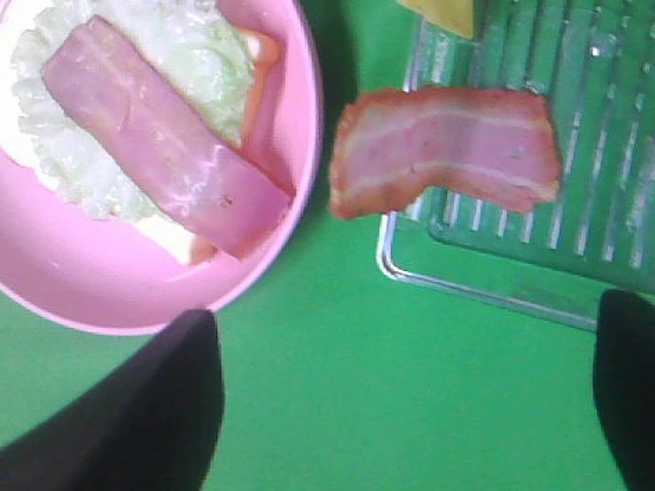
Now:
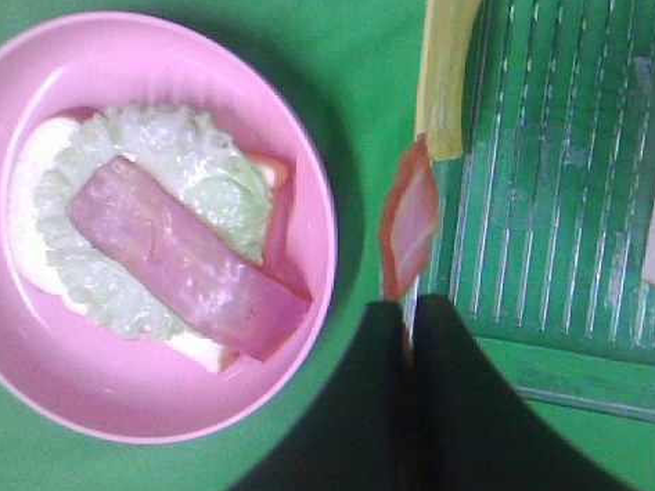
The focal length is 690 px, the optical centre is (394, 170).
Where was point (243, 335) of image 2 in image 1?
[215, 224]
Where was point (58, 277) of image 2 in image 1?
[31, 146]
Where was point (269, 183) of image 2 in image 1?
[252, 55]
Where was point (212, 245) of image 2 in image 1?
[187, 119]
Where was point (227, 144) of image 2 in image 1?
[210, 8]
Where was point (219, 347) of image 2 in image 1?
[190, 236]
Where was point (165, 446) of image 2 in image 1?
[134, 345]
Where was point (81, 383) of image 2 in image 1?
[50, 267]
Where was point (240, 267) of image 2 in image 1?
[216, 147]
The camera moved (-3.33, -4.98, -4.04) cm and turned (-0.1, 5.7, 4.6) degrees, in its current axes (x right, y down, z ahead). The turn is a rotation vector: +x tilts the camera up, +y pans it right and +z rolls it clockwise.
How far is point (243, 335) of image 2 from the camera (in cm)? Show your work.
Match in image 1: (215, 224)
Lens distortion: small
Corrected for the turn = (215, 224) rotated by (0.1, -5.7, -4.6) degrees = (145, 242)
Parallax in x = 145 - 243 = -98 px
Pixels from centre = 145 - 394 = -249 px
Depth = (focal length × move right - pixels from centre × move ahead) / parallax = (690 × (-3.33) - (-249) × (-4.04)) / (-98) = (-2297.7 - 1005.96) / (-98) = -3303.66 / (-98) = 33.7 cm
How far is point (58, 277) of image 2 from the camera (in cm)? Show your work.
Match in image 1: (31, 146)
Lens distortion: small
Corrected for the turn = (31, 146) rotated by (0.1, -5.7, -4.6) degrees = (-63, 177)
Parallax in x = -63 - 58 = -121 px
Pixels from centre = -63 - 394 = -457 px
Depth = (focal length × move right - pixels from centre × move ahead) / parallax = (690 × (-3.33) - (-457) × (-4.04)) / (-121) = (-2297.7 - 1846.28) / (-121) = -4143.98 / (-121) = 34.2 cm
